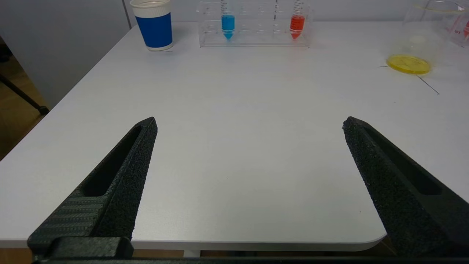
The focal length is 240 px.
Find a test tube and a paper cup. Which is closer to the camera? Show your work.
Test tube: at (230, 26), depth ≈ 50.9 cm
Paper cup: at (152, 11), depth ≈ 45.4 cm
Compare the depths: 45.4 < 50.9
Closer to the camera: paper cup
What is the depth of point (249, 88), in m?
0.39
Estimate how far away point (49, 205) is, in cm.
23.8
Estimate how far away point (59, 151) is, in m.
0.29
